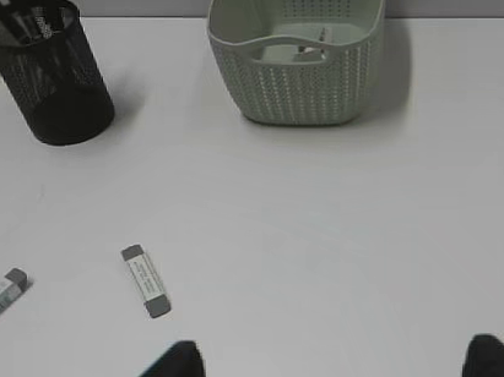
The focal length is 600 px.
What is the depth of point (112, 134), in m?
0.557
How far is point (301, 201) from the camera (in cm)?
49.1
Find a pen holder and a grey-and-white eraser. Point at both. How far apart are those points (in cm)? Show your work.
Pen holder: at (49, 70), depth ≈ 49.2 cm
Grey-and-white eraser: at (141, 268), depth ≈ 44.4 cm
Difference in the image plane ≈ 18.4 cm
Depth difference = 49.2 − 44.4 = 4.8 cm
Straight-line distance = √(difference in the image plane² + depth difference²) = √(18.4² + 4.8²) = 19.0 cm
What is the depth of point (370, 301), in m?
0.425
